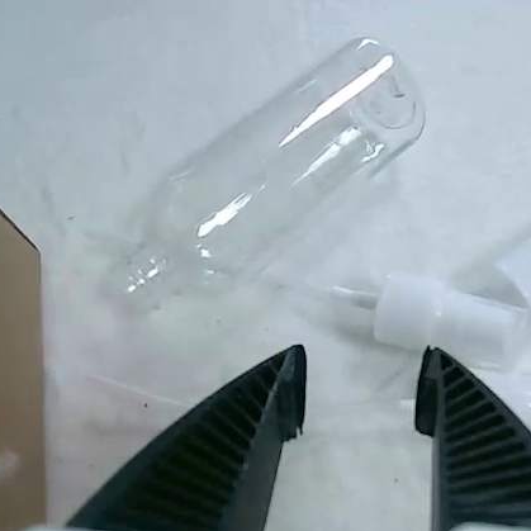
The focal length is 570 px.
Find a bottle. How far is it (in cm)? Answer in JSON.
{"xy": [226, 209], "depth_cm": 21.2}
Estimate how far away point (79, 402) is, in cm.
18.9
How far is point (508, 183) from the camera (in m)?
0.21
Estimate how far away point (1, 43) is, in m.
0.25
